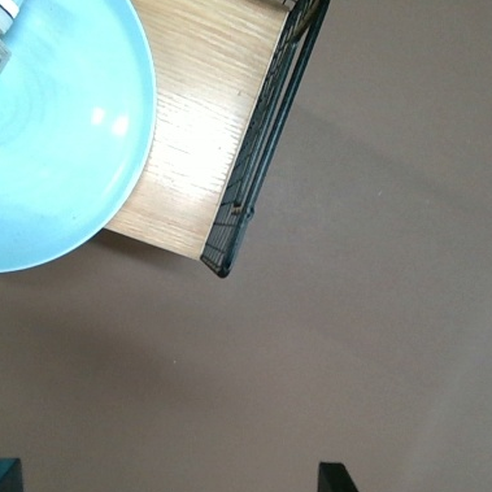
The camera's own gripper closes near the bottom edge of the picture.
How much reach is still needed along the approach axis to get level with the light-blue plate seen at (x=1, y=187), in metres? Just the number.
0.130

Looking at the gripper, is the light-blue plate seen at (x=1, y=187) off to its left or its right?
left

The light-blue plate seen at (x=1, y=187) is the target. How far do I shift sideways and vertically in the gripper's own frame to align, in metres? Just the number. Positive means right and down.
-0.104, -0.104

